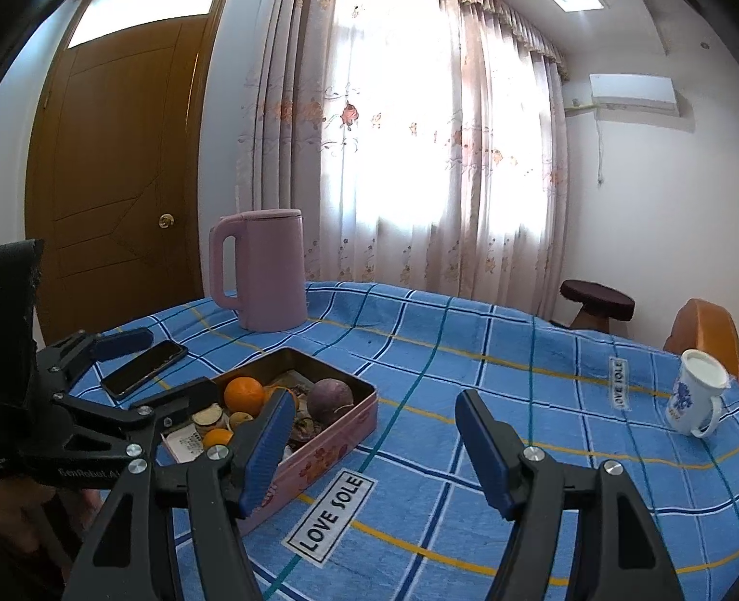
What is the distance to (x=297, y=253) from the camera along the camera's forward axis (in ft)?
1.697

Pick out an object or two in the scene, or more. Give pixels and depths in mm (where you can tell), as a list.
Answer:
- white mug [698, 399]
- stool [597, 302]: 1507 mm

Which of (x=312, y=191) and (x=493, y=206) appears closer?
(x=312, y=191)

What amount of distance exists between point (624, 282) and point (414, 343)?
2296 millimetres

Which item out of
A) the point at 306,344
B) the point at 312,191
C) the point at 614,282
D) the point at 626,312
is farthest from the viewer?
the point at 614,282

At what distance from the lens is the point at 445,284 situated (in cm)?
151.2

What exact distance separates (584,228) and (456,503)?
8.423 feet

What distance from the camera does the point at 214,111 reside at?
847mm

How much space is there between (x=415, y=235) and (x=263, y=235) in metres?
1.027

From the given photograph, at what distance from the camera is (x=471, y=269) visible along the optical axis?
62.43 inches

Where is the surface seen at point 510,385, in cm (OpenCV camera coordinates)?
(19.1, 11.3, 35.6)

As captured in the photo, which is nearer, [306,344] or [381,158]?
[306,344]

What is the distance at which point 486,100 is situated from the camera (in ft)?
4.338

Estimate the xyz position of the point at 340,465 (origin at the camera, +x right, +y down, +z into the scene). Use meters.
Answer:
(-0.027, 0.150, 0.238)

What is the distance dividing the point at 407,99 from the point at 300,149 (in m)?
0.586

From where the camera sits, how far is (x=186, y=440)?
23.8cm

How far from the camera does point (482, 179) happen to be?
4.802ft

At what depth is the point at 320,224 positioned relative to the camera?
44.34 inches
